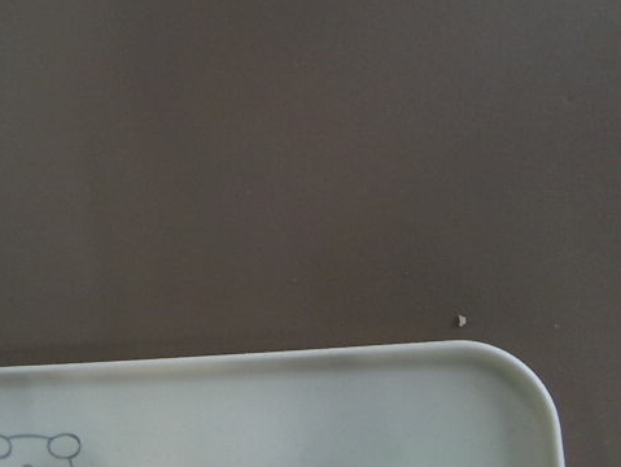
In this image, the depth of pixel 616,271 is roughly 24.4 cm.
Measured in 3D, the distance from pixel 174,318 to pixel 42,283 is 7.8 cm.
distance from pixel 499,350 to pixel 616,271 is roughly 5.5 cm
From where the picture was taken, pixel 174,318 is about 28.7 cm away.
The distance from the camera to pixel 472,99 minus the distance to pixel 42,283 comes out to -4.6 cm.
